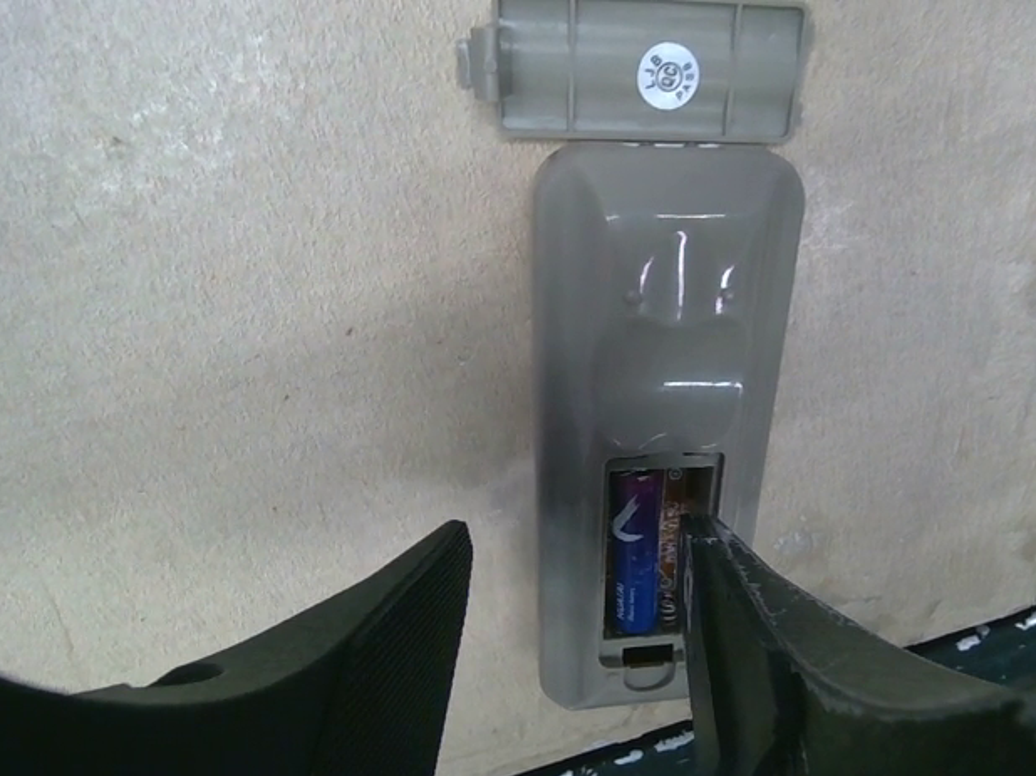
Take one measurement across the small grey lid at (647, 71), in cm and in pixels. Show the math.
Actual size ≈ 6.2 cm
Edges: (460, 71), (800, 71)
Apparent size = 800 - 460 = 340 px
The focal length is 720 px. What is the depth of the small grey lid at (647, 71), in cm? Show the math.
Depth = focal length · actual size / apparent size = 720 · 6.2 / 340 = 13.1 cm
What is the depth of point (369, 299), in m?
0.139
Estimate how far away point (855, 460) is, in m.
0.177
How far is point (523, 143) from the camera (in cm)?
13.1
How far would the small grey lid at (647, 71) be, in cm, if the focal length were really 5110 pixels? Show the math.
Depth = focal length · actual size / apparent size = 5110 · 6.2 / 340 = 93.2 cm
